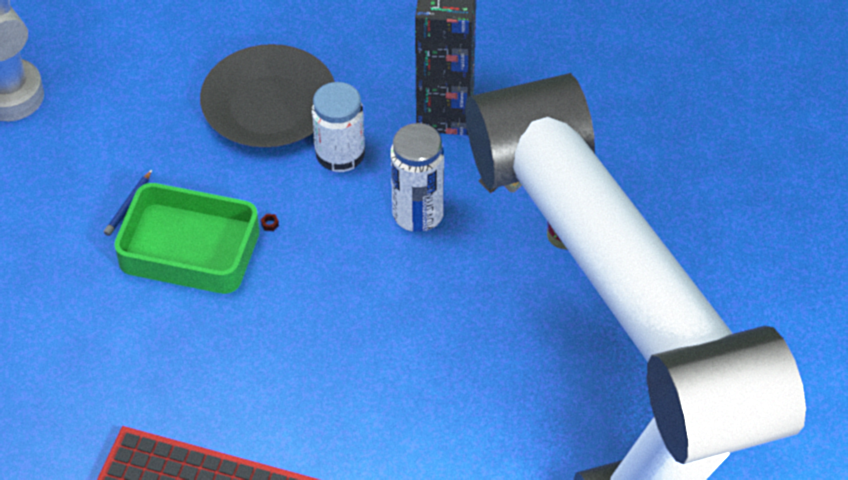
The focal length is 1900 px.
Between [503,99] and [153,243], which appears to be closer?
[503,99]

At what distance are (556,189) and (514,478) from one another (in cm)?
46.1

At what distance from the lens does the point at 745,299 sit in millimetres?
2211

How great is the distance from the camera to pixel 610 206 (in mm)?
1687

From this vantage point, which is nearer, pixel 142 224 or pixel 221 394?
pixel 221 394

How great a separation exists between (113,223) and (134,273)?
0.255ft

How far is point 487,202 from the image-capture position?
2.299m

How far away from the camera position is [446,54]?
7.372 ft

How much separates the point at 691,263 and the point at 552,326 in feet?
0.623

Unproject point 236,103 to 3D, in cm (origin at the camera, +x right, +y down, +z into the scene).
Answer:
(-23.6, -17.1, 239.0)

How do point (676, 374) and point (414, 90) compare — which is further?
point (414, 90)

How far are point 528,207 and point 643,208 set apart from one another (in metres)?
0.139

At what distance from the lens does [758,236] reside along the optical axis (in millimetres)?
2266

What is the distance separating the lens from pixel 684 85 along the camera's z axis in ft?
7.909

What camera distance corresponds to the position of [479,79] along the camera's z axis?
241.8cm

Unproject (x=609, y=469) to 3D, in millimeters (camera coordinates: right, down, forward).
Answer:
(186, 230, 1909)

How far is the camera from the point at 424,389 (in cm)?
213.9
